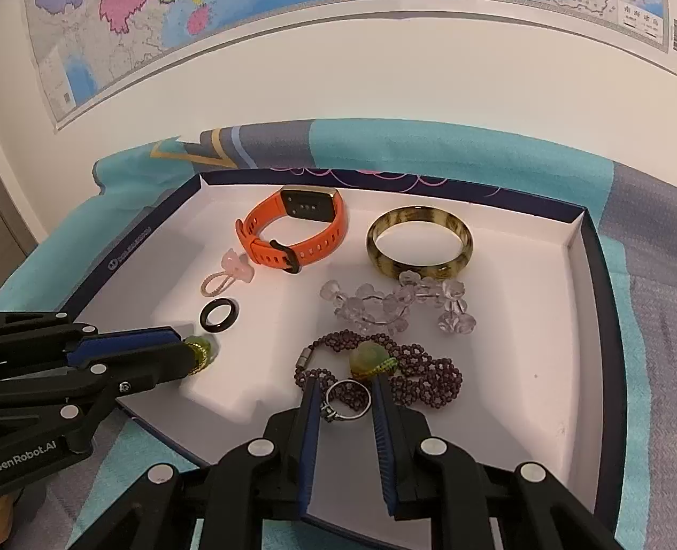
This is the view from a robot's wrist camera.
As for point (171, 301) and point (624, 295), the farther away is point (171, 301).
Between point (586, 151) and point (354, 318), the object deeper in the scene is point (586, 151).
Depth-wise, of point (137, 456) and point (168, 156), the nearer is point (137, 456).
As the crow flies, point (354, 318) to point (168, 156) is 34.4 cm.
